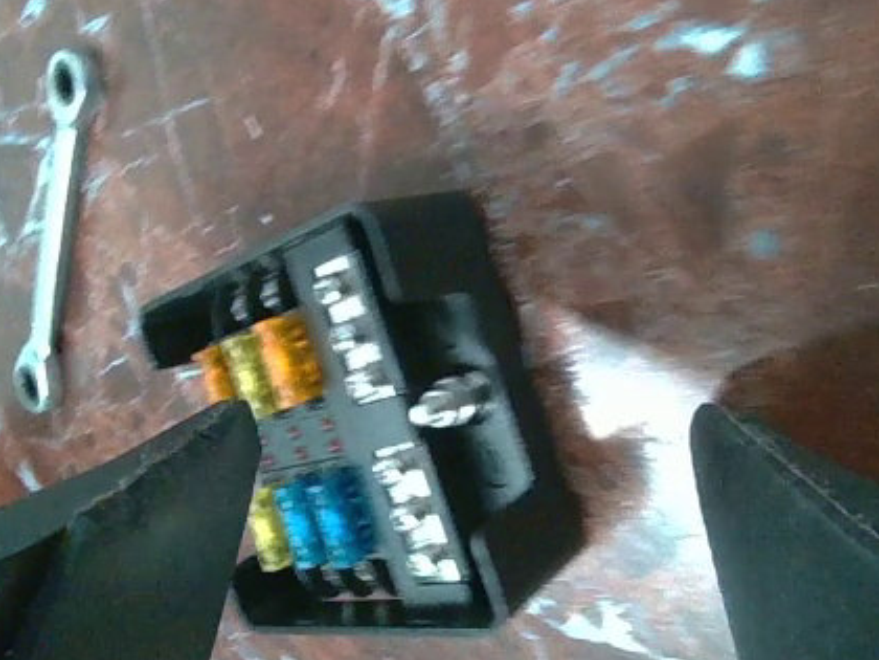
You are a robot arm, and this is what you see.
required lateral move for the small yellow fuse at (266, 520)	Left.
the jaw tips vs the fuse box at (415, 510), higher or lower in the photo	Higher.
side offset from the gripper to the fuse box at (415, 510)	0.7 centimetres to the left.
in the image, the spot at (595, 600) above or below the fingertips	Below.
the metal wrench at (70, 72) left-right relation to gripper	Left.
